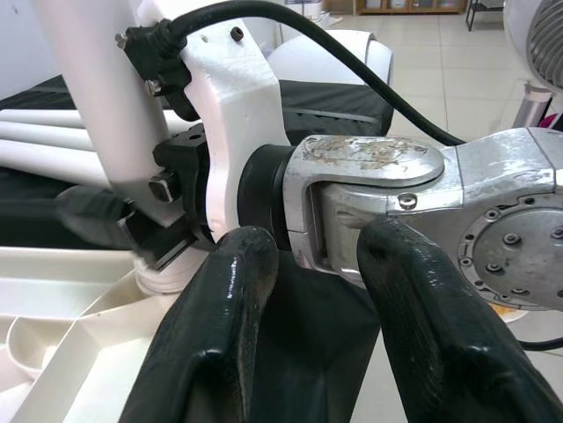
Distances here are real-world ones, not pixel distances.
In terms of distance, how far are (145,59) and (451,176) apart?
12.2cm

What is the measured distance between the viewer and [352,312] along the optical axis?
0.827 ft

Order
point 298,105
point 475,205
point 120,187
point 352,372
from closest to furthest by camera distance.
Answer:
point 475,205 < point 120,187 < point 352,372 < point 298,105

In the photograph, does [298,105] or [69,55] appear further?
[298,105]

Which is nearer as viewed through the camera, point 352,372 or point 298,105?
point 352,372

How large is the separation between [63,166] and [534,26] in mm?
478

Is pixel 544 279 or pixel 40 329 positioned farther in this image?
pixel 40 329

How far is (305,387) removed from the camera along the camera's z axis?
0.679ft

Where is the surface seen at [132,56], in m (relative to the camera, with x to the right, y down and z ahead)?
(-0.059, -0.060, 0.139)

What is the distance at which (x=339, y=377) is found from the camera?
0.226 m

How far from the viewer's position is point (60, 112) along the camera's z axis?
1.269 ft

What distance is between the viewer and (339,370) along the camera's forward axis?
9.01 inches

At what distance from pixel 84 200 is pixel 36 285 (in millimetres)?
137

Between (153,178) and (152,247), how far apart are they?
32mm

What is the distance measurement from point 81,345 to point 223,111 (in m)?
0.172

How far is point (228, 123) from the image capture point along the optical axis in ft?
0.452

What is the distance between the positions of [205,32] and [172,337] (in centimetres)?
11.7

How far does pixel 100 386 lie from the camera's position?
206 mm

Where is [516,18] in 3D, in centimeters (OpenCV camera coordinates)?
(25.7, -21.1, 39.3)

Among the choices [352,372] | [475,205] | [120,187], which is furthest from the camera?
[352,372]

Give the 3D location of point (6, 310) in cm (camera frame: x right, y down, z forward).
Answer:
(-18.7, 6.8, 23.8)

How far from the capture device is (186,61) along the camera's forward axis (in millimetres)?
131

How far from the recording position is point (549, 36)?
36.2 cm
